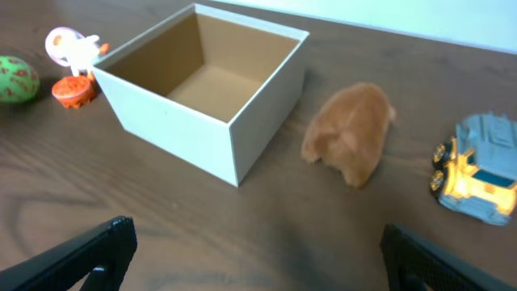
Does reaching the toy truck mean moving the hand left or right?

right

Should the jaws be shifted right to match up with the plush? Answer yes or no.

yes

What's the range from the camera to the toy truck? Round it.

25 cm

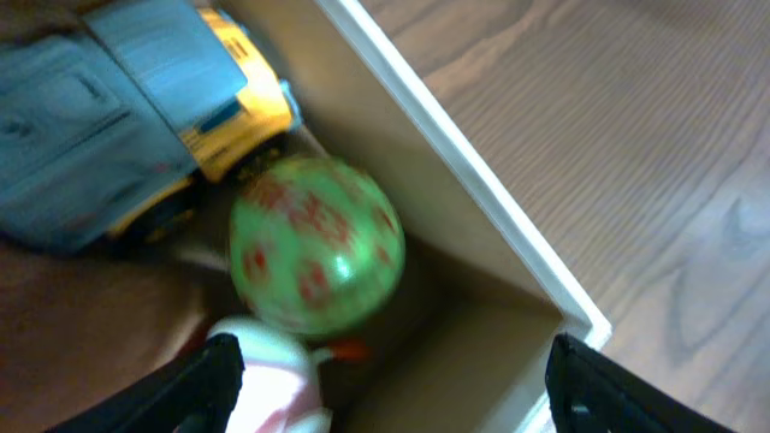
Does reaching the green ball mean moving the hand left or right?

left

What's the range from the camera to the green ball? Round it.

12 cm

